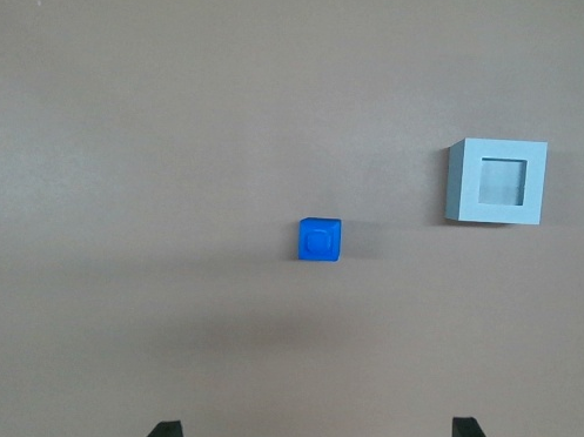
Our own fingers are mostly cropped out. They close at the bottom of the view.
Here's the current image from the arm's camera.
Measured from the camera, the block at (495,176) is 0.503 meters away.
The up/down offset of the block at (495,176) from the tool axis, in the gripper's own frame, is 0.101 meters up.
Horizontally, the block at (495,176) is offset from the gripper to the right.
